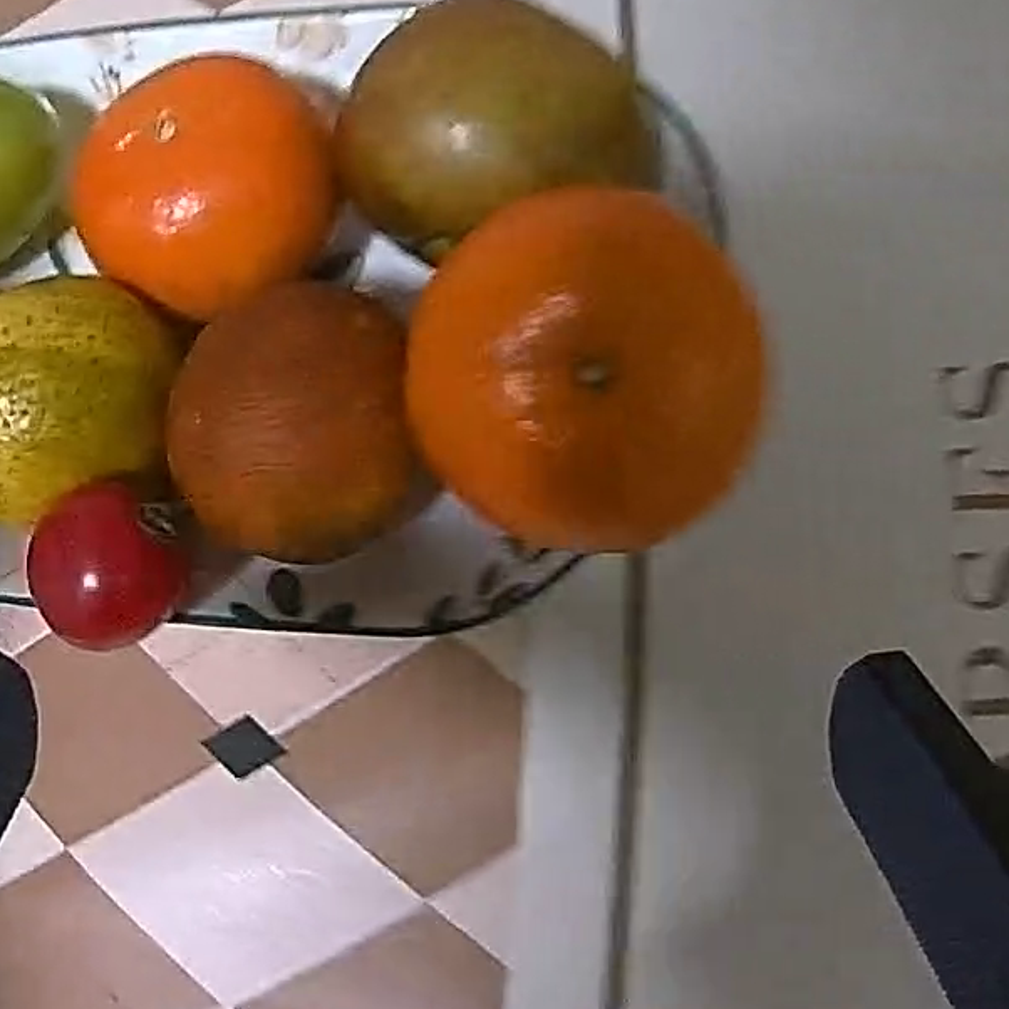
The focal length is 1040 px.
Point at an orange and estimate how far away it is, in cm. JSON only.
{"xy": [589, 364], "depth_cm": 15.5}
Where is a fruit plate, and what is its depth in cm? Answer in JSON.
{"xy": [450, 569], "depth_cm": 20.6}
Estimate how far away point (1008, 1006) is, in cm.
6.6
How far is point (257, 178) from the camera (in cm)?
21.1
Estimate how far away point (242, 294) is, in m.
0.218
